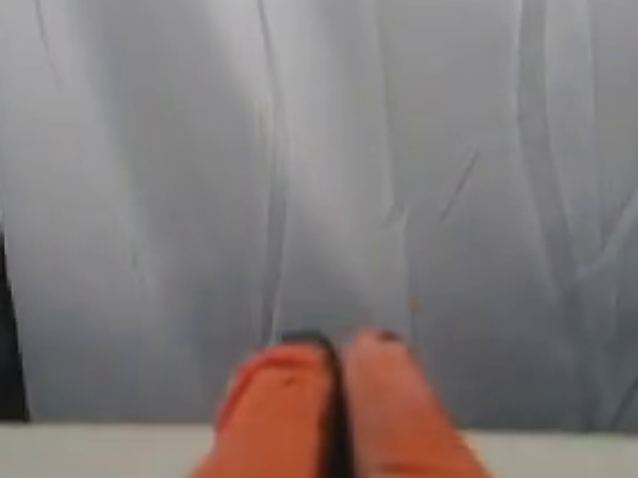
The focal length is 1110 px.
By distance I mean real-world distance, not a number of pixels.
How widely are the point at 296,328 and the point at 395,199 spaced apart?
13.2cm

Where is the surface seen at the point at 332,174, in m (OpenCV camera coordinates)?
(0.010, -0.048, 0.837)

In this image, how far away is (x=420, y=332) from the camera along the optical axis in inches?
34.76

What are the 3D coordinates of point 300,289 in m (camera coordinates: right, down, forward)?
(-0.014, 0.039, 0.872)

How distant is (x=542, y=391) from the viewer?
35.22 inches

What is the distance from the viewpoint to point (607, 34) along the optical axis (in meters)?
0.77

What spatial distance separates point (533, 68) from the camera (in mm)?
789

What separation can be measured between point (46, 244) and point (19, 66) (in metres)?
0.14

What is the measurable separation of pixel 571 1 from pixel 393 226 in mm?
216

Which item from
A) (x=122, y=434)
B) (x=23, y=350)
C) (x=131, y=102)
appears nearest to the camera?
(x=122, y=434)

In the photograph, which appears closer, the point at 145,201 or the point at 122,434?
the point at 122,434

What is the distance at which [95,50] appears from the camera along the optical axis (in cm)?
80.5

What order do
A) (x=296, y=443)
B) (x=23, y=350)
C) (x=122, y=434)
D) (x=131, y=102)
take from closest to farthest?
(x=296, y=443), (x=122, y=434), (x=131, y=102), (x=23, y=350)

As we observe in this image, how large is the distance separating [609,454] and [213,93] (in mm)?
369

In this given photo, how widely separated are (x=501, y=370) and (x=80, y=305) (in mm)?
334

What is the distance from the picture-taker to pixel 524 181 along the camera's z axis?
826 millimetres

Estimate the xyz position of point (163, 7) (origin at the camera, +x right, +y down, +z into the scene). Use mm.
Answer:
(-113, -167, 791)

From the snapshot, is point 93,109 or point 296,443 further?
point 93,109

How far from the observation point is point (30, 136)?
32.75 inches

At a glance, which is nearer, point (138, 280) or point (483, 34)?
point (483, 34)

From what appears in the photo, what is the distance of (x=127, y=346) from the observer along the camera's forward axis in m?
0.89

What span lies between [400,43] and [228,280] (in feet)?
0.75

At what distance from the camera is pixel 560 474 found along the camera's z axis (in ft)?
2.32
